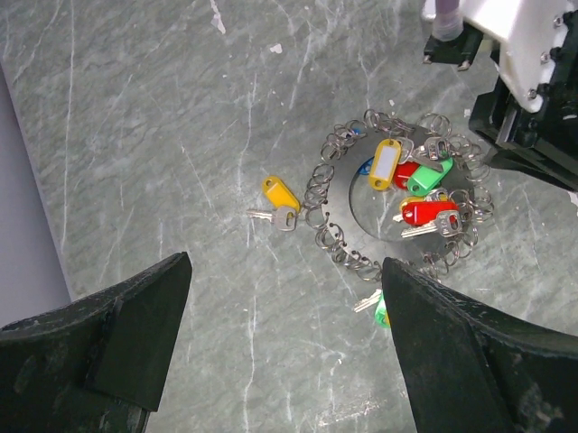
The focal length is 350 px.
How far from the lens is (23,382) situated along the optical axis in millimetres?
63

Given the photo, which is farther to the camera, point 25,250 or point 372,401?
point 25,250

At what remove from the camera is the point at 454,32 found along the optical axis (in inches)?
6.19

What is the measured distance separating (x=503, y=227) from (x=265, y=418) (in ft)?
0.947

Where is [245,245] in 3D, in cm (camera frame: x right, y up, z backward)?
(-4.4, -2.8, -36.5)

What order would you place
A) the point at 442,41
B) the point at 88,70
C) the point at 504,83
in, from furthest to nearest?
1. the point at 88,70
2. the point at 504,83
3. the point at 442,41

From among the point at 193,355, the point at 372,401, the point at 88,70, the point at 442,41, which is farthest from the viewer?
the point at 88,70

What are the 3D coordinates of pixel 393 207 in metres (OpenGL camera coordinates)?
(0.101, 0.011, -0.338)

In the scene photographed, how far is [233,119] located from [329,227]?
0.156m

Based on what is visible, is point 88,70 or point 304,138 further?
point 88,70

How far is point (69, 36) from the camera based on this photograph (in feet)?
1.426

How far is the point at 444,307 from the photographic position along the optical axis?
0.097 metres

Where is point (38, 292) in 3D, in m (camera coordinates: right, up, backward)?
(-0.286, -0.085, -0.400)

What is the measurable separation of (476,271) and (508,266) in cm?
2.8

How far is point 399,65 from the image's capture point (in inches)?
13.73

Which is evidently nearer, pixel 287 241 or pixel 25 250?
pixel 287 241

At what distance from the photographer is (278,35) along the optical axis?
1.240 feet

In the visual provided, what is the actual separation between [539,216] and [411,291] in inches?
10.45

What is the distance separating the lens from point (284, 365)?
1.137 feet

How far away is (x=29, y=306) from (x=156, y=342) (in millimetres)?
366

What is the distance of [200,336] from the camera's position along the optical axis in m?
0.366

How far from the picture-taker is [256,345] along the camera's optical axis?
0.354 metres

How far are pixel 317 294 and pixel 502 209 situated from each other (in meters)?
0.187
